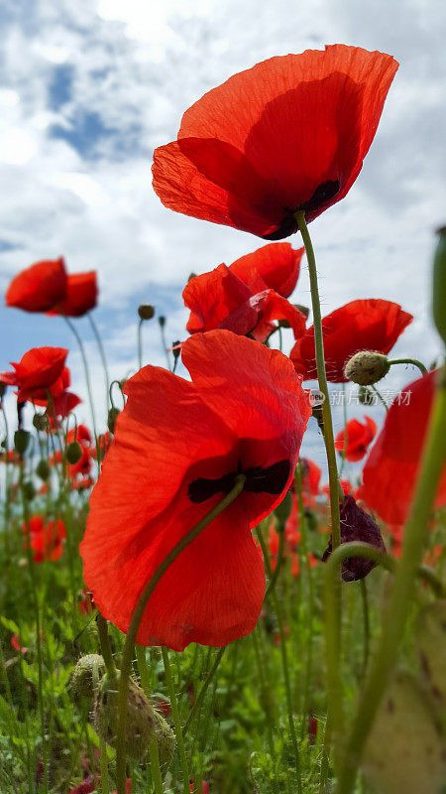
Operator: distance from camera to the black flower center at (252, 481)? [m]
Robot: I'd say 0.228 m.
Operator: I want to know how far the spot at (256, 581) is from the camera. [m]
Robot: Somewhere near 0.220 m.
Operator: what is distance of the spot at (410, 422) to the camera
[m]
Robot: About 0.140 m.
